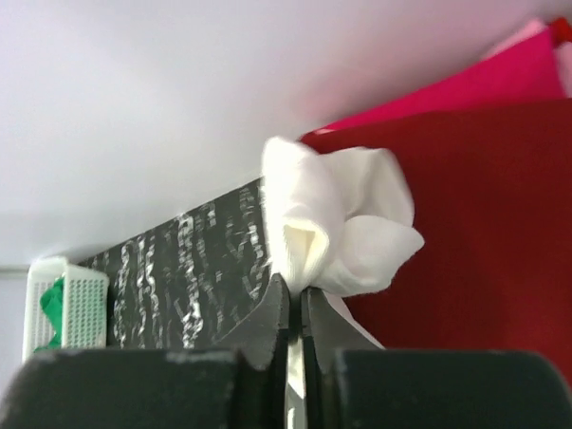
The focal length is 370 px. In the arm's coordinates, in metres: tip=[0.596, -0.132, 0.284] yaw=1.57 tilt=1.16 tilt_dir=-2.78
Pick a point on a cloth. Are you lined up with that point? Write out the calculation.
Cloth: pixel (502, 179)
Going straight down, the gripper lands at: (439, 284)
Gap right in the image ~ 0.051 m
Gap up in the image ~ 0.070 m
Image right, in the arm's axes = (cos(yaw), sin(yaw)) = (cos(1.57), sin(1.57)) = (0.001, 1.000)
Image up, in the arm's axes = (-sin(yaw), cos(yaw)) = (-1.000, 0.001)
Move = gap right * image right + gap up * image up = 0.051 * (0.001, 1.000) + 0.070 * (-1.000, 0.001) = (-0.070, 0.051) m
Target = tip + move = (0.596, -0.132) + (-0.070, 0.051) = (0.526, -0.081) m
Length of the move = sqrt((-0.070)**2 + 0.051**2) = 0.087 m
Lined up (within 0.02 m)? 0.087 >= 0.02, so no
